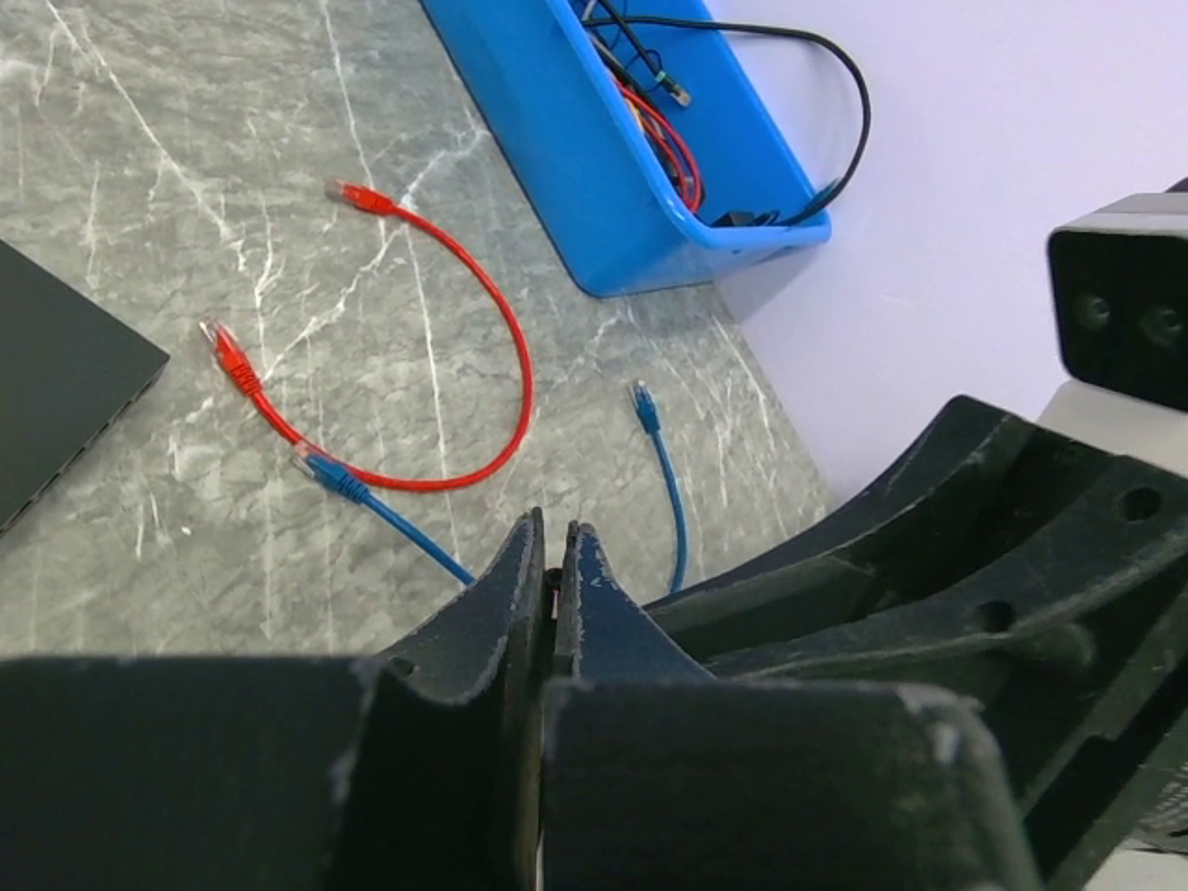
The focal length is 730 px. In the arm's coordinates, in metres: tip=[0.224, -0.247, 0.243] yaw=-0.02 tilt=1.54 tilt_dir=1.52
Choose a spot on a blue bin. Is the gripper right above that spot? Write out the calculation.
Blue bin: at (620, 227)
Where the gripper would land: (200, 748)
Offset right in the image ≈ 0.153 m
Offset up in the image ≈ 0.387 m
Image right, in the arm's axes = (cos(yaw), sin(yaw)) = (cos(-0.02), sin(-0.02)) = (1.000, -0.020)
Image up, in the arm's axes = (-sin(yaw), cos(yaw)) = (0.020, 1.000)
Move = offset right × image right + offset up × image up = 0.153 × (1.000, -0.020) + 0.387 × (0.020, 1.000) = (0.161, 0.384) m
Target = tip + move = (0.224, -0.247) + (0.161, 0.384) = (0.385, 0.137) m
Distance to move = √(0.161² + 0.384²) = 0.416 m
Lined up (within 0.02 m)? 0.416 ≥ 0.02, so no
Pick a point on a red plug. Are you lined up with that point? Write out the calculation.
Red plug: at (232, 361)
Where the gripper would land: (200, 748)
Offset right in the image ≈ -0.045 m (as if seen from straight overhead; perspective puts the point's pixel right of the landing spot)
Offset up in the image ≈ 0.171 m
Image right, in the arm's axes = (cos(yaw), sin(yaw)) = (cos(-0.02), sin(-0.02)) = (1.000, -0.020)
Image up, in the arm's axes = (-sin(yaw), cos(yaw)) = (0.020, 1.000)
Move = offset right × image right + offset up × image up = -0.045 × (1.000, -0.020) + 0.171 × (0.020, 1.000) = (-0.042, 0.172) m
Target = tip + move = (0.224, -0.247) + (-0.042, 0.172) = (0.182, -0.075) m
Distance to move = √((-0.042)² + 0.172²) = 0.177 m
Lined up (within 0.02 m)? 0.177 ≥ 0.02, so no
